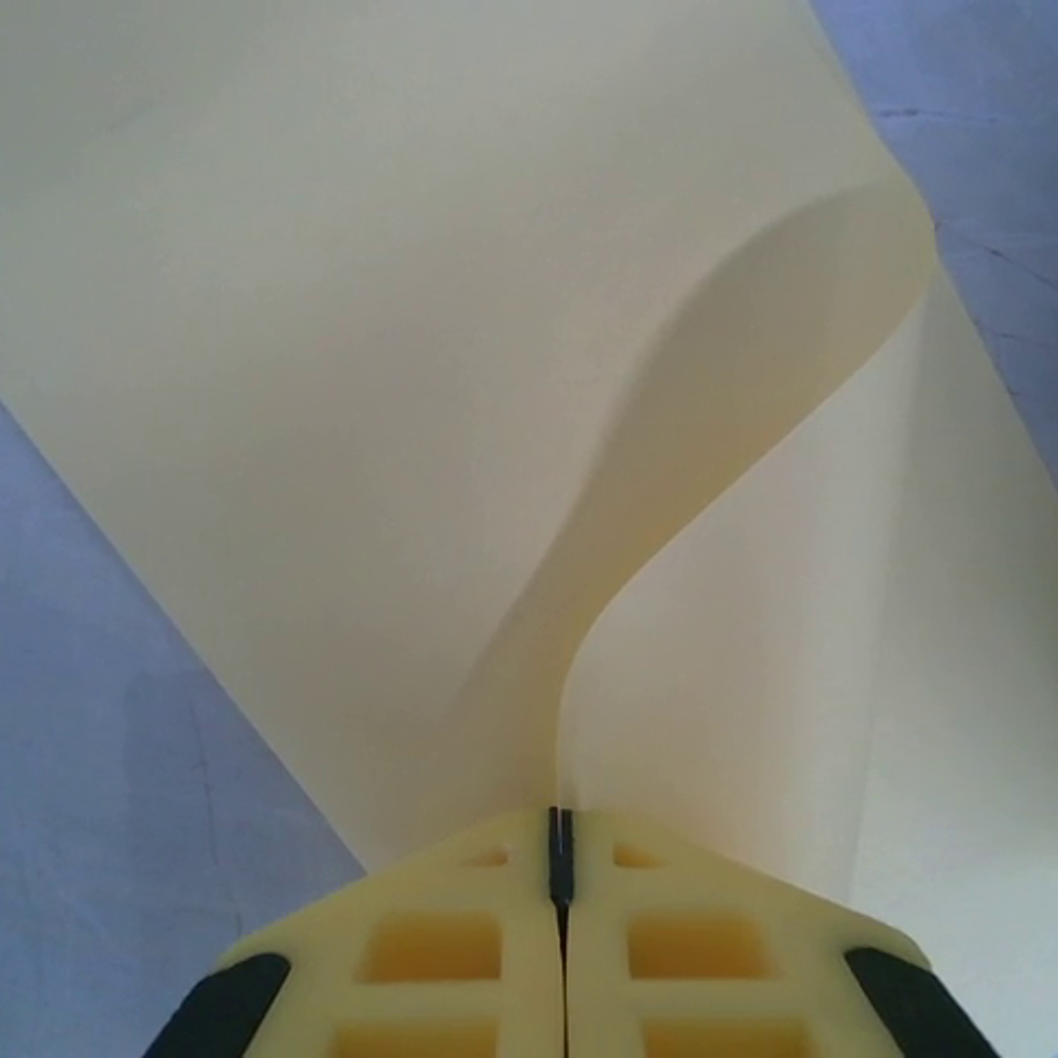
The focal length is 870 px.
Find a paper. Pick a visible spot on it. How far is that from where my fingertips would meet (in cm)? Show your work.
Where the fingertips would meet: at (563, 859), depth ≈ 9.3 cm
Paper: at (419, 325), depth ≈ 9.2 cm
Forward = object depth - fingertip depth = 9.2 - 9.3 = -0.1 cm
Right of the fingertips ≈ -1.5 cm
Down from the fingertips ≈ -5.7 cm
Distance = √(forward² + right² + down²) = √((-0.1)² + (-1.5)² + (-5.7)²) = 5.9 cm
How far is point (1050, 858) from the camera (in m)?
0.12
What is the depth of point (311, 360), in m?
0.09
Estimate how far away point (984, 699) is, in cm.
11.0
